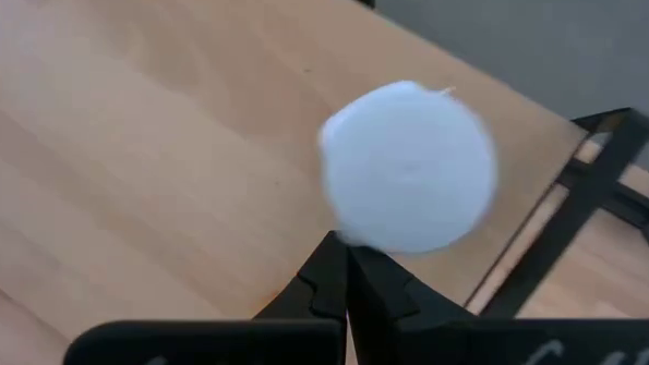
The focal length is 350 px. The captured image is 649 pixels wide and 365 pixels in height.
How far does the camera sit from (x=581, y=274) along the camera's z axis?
0.978 ft

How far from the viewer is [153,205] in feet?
0.60

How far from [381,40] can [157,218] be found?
0.14 meters

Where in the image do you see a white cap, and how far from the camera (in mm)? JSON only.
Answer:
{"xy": [409, 182], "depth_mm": 92}

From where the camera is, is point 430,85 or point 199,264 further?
point 199,264

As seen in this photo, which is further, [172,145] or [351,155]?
[172,145]

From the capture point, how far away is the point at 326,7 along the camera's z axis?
0.16m

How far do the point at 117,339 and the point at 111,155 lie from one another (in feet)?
0.58

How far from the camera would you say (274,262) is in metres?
0.18

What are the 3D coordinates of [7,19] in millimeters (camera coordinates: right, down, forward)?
(-173, -89, 186)

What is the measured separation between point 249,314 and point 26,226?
13.8 cm

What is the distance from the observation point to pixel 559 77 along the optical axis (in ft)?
2.73

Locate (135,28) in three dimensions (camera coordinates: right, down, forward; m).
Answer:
(-0.097, -0.079, 0.177)

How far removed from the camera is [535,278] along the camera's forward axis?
12.9 cm

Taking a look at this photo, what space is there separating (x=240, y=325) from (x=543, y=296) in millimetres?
341

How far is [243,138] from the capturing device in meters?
0.17

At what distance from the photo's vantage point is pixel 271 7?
168 millimetres

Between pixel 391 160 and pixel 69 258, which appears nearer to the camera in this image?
pixel 391 160
